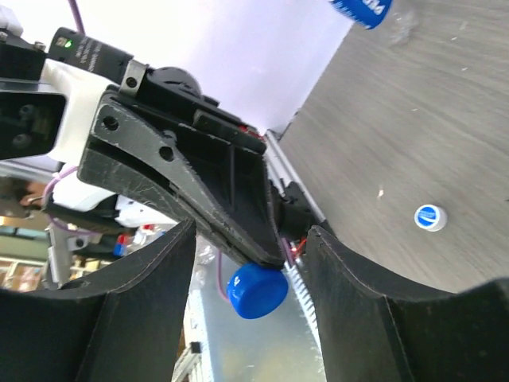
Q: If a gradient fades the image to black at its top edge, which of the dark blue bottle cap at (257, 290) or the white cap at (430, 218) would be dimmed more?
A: the white cap
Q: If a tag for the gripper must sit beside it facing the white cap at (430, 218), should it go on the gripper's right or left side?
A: right
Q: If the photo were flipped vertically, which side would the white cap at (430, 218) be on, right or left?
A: right
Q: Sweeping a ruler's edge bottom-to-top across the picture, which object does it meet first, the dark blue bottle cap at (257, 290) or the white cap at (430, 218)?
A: the dark blue bottle cap
